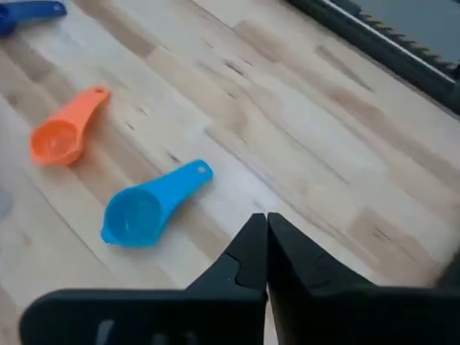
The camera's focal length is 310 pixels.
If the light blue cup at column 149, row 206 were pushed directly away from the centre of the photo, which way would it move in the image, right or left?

left

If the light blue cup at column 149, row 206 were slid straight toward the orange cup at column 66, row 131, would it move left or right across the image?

left

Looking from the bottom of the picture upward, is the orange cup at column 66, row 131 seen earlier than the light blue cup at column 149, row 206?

no

